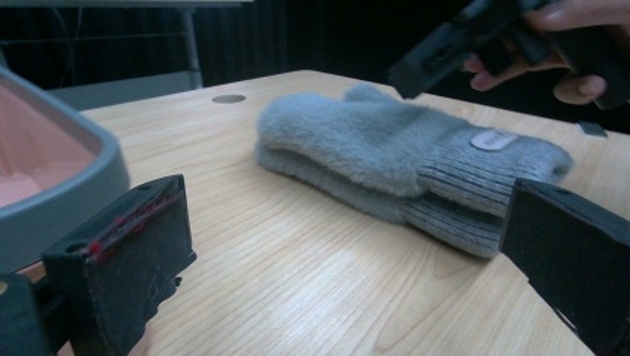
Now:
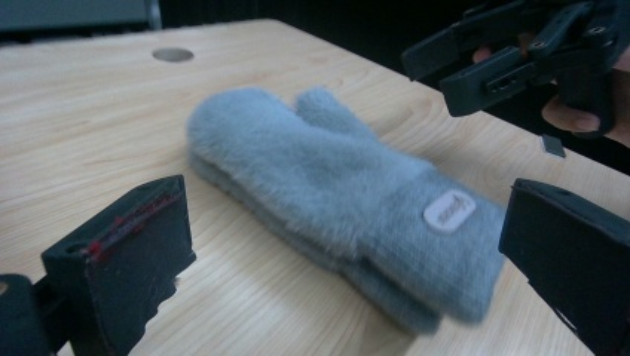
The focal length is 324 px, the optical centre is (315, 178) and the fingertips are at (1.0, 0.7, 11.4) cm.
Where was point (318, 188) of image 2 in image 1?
[375, 145]
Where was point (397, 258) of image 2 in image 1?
[454, 176]
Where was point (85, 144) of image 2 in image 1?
[171, 157]
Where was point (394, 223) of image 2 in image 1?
[446, 152]
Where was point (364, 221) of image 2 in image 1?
[420, 156]
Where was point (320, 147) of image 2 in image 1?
[373, 113]
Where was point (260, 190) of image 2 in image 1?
[327, 152]
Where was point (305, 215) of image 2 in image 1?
[367, 165]
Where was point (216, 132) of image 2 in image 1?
[284, 117]
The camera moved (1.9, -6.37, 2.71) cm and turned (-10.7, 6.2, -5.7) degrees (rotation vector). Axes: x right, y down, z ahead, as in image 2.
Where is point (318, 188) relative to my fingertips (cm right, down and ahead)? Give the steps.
Same point in image 1: (375, 145)
Lens distortion: small
With the camera's turn undone = (375, 145) rotated by (10.7, -6.2, 5.7) degrees = (347, 88)
Parallax in y = 88 − 188 = -100 px
Pixels from centre = 88 − 178 = -90 px
Depth = (focal length × move down − pixels from centre × move ahead) / parallax = (324 × (-6.37) − (-90) × 2.71) / (-100) = (-2063.88 − (-243.9)) / (-100) = -1819.98 / (-100) = 18.2 cm
Right of the camera = (x − centre x) × depth / focal length = (318 − 315) × 18.2 / 324 = 0.2 cm
Down from the camera = (y − centre y) × depth / focal length = (188 − 178) × 18.2 / 324 = 0.6 cm
From the fingertips = (right, down, depth) − fingertips = (0.2, 0.6, 18.2) − (1.0, 0.7, 11.4) = (-0.8, -0.1, 6.8) cm
Is that point where the fingertips would close? no
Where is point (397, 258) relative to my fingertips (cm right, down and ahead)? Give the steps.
Same point in image 1: (454, 176)
Lens distortion: small
With the camera's turn undone = (454, 176) rotated by (10.7, -6.2, 5.7) degrees = (418, 128)
Parallax in y = 128 − 258 = -130 px
Pixels from centre = 128 − 178 = -50 px
Depth = (focal length × move down − pixels from centre × move ahead) / parallax = (324 × (-6.37) − (-50) × 2.71) / (-130) = (-2063.88 − (-135.5)) / (-130) = -1928.38 / (-130) = 14.8 cm
Right of the camera = (x − centre x) × depth / focal length = (397 − 315) × 14.8 / 324 = 3.7 cm
Down from the camera = (y − centre y) × depth / focal length = (258 − 178) × 14.8 / 324 = 3.7 cm
From the fingertips = (right, down, depth) − fingertips = (3.7, 3.7, 14.8) − (1.0, 0.7, 11.4) = (2.7, 3.0, 3.4) cm
Is that point where the fingertips would close? no
